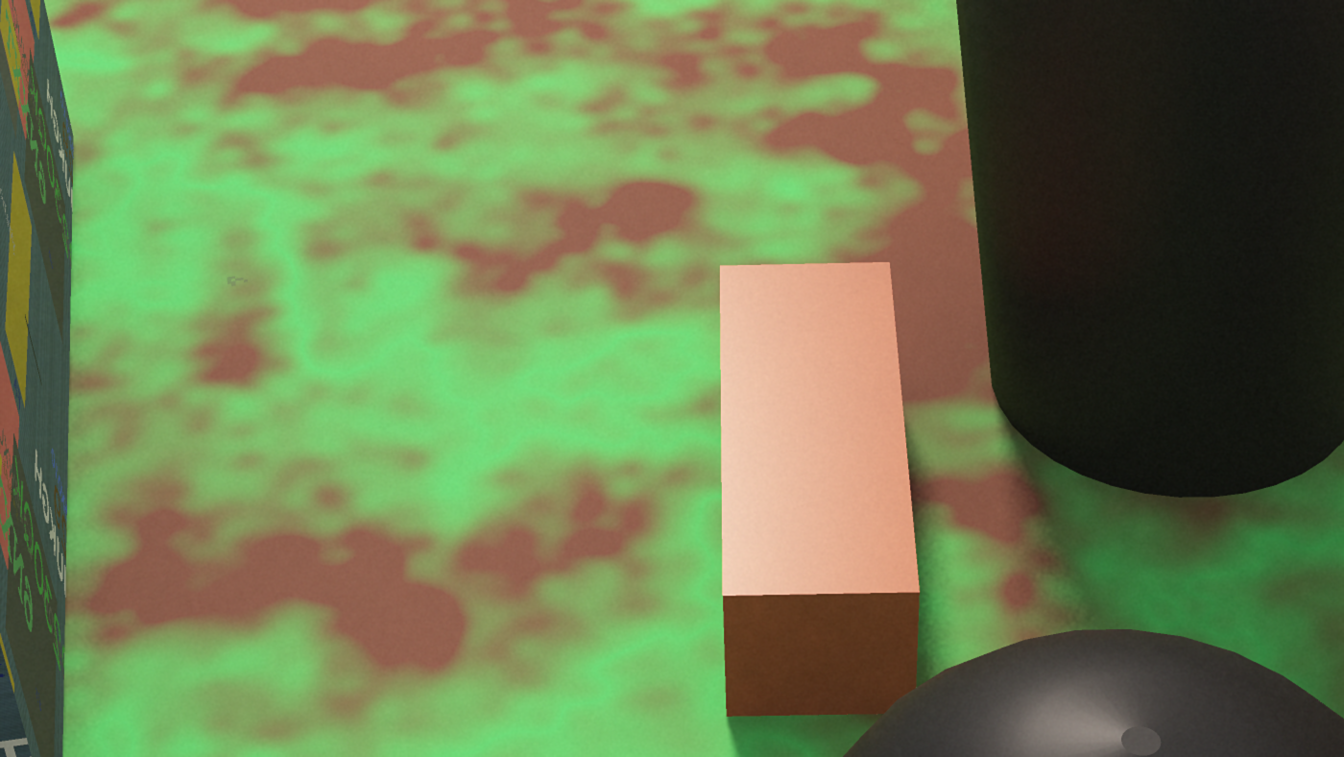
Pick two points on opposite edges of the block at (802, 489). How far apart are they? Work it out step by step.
Real size ≈ 2.3 cm
Edge pixels: (721, 491), (909, 487)
Size in the image = √((909 - 721)² + (491 - 487)²) = 188 px
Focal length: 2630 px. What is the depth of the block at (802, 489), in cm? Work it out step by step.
Depth = focal length × real size / size in the image = 2630 × 2.3 / 188 = 32.2 cm
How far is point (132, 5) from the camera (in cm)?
46.1
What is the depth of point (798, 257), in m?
0.398
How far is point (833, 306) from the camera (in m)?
0.355
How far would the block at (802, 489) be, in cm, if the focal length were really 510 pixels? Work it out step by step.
Depth = focal length × real size / size in the image = 510 × 2.3 / 188 = 6.2 cm
